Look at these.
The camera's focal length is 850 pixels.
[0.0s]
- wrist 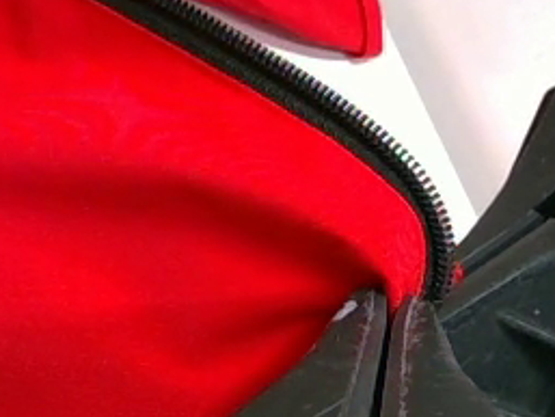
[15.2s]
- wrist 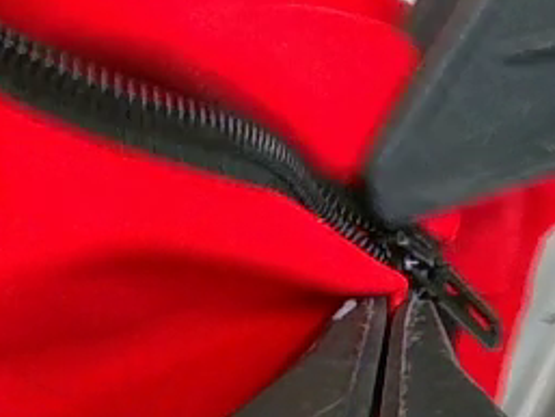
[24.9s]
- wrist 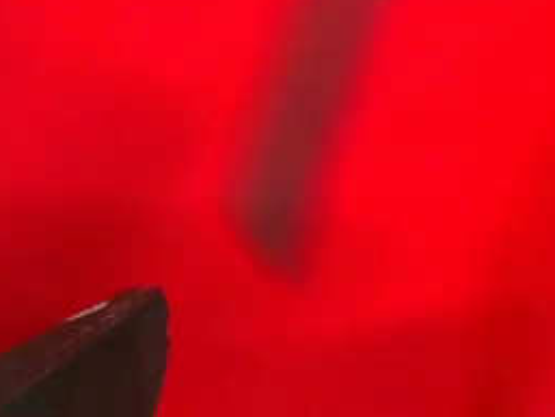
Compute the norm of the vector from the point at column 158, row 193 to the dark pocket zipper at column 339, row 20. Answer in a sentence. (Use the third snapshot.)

Measured point to point, the point at column 158, row 193 and the dark pocket zipper at column 339, row 20 are 2.8 inches apart.

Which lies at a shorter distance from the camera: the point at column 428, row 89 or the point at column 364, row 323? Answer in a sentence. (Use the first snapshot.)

The point at column 428, row 89 and the point at column 364, row 323 differ in depth, and the closer of them is the point at column 364, row 323.

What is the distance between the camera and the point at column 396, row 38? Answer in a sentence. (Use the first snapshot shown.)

The z-distance from the camera to the point at column 396, row 38 is 33.3 inches.

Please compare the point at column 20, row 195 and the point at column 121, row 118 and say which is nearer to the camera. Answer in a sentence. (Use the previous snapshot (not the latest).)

Weighing the point at column 20, row 195 against the point at column 121, row 118 for camera distance, the nearer is the point at column 121, row 118.

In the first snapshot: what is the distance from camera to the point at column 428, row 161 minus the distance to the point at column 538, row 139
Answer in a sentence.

The difference in camera distance, the point at column 428, row 161 minus the point at column 538, row 139, is 19.2 inches.

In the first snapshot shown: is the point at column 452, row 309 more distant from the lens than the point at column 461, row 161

nope

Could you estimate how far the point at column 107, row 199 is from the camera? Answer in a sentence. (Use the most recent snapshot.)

The point at column 107, row 199 lies at roughly 8.4 inches from the camera.

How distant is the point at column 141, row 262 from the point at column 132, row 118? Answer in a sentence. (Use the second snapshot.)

distance from the point at column 132, row 118 to the point at column 141, row 262 is roughly 1.2 inches

